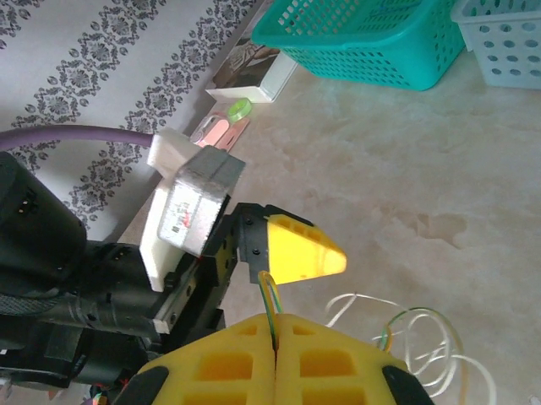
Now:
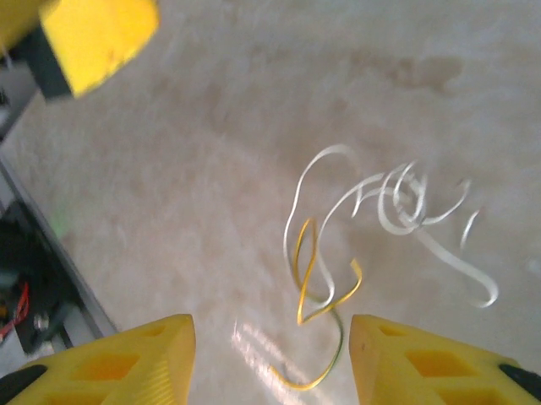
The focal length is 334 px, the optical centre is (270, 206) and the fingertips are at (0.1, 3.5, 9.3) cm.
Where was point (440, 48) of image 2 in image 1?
[448, 207]
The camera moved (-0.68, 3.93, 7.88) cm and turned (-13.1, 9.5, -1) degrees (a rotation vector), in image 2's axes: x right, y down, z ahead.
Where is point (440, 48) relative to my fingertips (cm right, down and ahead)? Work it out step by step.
In image 1: (448, 207)
Lens distortion: small
Without the rotation = (448, 207) rotated by (13.1, -9.5, 1) degrees = (386, 134)
Disparity in y = 134 - 48 = 86 px
Pixels from centre = 134 - 206 = -72 px
Depth = (focal length · move down - pixels from centre · move ahead) / disparity = (334 · 3.93 - (-72) · 7.88) / 86 = (1312.62 - (-567.36)) / 86 = 1879.98 / 86 = 21.9 cm
Right of the camera ≈ 11.3 cm
Down from the camera ≈ -10.5 cm
From the fingertips = (right, down, depth) - fingertips = (11.3, -10.5, 21.9) - (0.1, 3.5, 9.3) = (11.2, -14.0, 12.6) cm
Is that point where the fingertips would close? no
